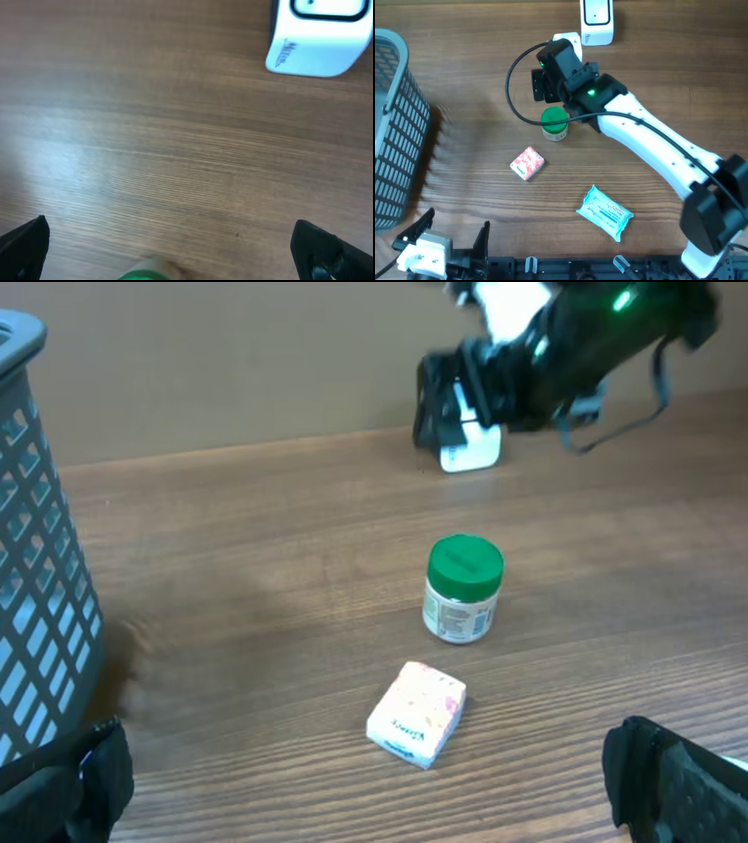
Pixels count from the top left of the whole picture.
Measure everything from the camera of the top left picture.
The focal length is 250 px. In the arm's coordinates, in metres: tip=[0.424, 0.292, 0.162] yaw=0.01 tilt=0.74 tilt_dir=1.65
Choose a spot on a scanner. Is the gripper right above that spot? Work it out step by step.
Scanner: pixel (320, 35)
Going straight down, the gripper lands at: (181, 225)
Error right in the image ≈ 0.140 m
Error up in the image ≈ 0.181 m
Image right, in the arm's axes = (cos(yaw), sin(yaw)) = (cos(0.01), sin(0.01)) = (1.000, 0.010)
Image up, in the arm's axes = (-sin(yaw), cos(yaw)) = (-0.010, 1.000)
Move = error right * image right + error up * image up = 0.140 * (1.000, 0.010) + 0.181 * (-0.010, 1.000) = (0.138, 0.182) m
Target = tip + move = (0.424, 0.292) + (0.138, 0.182) = (0.562, 0.474) m
Length of the move = sqrt(0.138^2 + 0.182^2) = 0.228 m
Lined up (within 0.02 m)? 0.228 >= 0.02, so no
